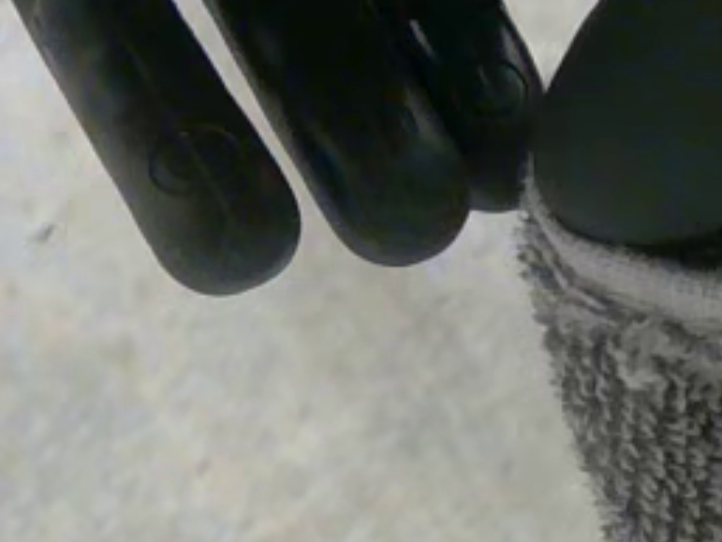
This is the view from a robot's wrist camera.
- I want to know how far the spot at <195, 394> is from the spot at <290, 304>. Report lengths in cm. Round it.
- Roughly 8 centimeters.
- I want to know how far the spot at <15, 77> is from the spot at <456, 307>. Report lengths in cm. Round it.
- Roughly 31 centimeters.
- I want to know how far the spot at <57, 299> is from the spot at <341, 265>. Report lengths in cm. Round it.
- Roughly 17 centimeters.
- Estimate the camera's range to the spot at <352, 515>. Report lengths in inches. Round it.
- Roughly 27 inches.
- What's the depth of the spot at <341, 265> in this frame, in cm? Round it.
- The camera is 72 centimeters from the spot at <341, 265>.
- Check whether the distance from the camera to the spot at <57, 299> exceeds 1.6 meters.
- nope
